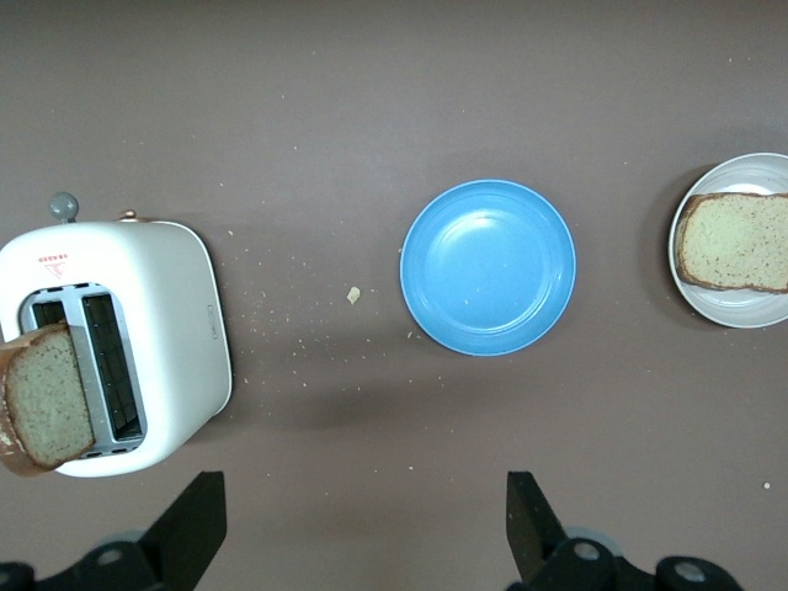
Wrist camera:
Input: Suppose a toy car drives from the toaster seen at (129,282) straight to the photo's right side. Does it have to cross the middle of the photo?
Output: Yes.
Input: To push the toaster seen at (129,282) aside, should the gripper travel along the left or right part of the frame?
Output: Left.
